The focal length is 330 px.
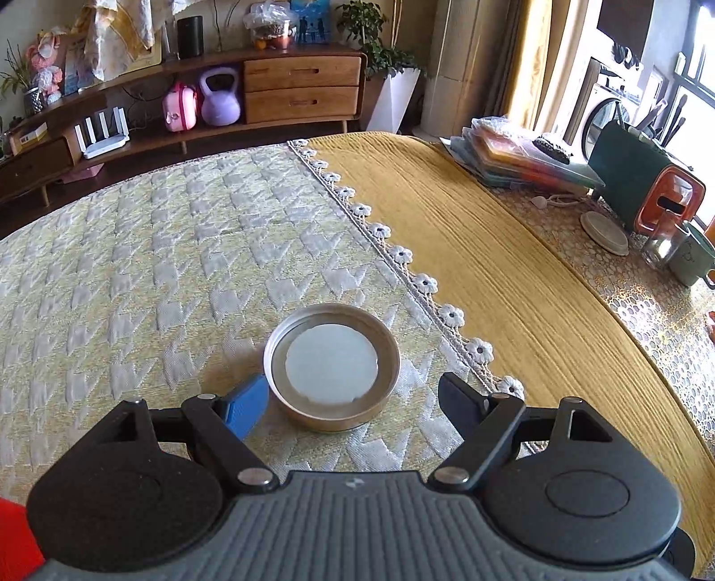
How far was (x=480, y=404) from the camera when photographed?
0.100 meters

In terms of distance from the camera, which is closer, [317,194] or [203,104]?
[317,194]

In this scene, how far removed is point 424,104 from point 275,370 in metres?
1.734

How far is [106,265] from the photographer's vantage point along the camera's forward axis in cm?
24.2

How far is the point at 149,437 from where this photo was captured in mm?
65

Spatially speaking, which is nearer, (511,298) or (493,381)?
(493,381)

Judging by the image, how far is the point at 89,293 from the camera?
220 millimetres

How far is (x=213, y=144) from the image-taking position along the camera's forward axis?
52.77 inches

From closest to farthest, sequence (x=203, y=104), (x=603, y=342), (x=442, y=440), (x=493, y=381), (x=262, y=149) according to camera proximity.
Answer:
1. (x=442, y=440)
2. (x=493, y=381)
3. (x=603, y=342)
4. (x=262, y=149)
5. (x=203, y=104)

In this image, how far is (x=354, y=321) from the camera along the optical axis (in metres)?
0.202

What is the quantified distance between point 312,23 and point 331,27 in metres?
0.101

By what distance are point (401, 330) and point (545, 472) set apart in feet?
0.570

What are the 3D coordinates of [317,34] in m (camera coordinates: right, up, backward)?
(-0.176, 1.281, -1.247)

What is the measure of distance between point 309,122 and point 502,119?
116.2 cm

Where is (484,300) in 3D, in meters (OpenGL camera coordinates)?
(0.104, -0.002, -0.254)

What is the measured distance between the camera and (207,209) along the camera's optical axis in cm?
30.0

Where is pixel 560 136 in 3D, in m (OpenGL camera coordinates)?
(1.077, 0.841, -1.351)

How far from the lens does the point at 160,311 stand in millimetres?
218

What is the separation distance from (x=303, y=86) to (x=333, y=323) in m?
1.355

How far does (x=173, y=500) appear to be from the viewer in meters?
0.048

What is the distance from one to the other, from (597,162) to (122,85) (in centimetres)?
160.8

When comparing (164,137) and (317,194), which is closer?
(317,194)

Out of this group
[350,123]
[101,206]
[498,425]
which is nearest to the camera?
[498,425]
